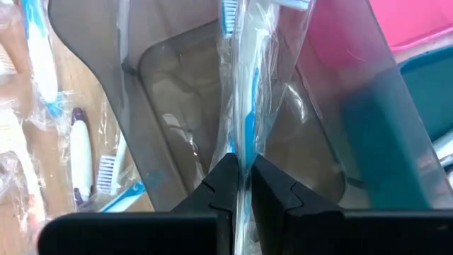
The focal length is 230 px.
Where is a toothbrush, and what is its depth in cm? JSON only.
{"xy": [79, 137], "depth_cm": 17.4}
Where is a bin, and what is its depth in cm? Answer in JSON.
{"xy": [348, 142], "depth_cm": 17.8}
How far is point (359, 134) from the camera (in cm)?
16.0
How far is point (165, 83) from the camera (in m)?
0.180
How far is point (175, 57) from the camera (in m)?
0.181
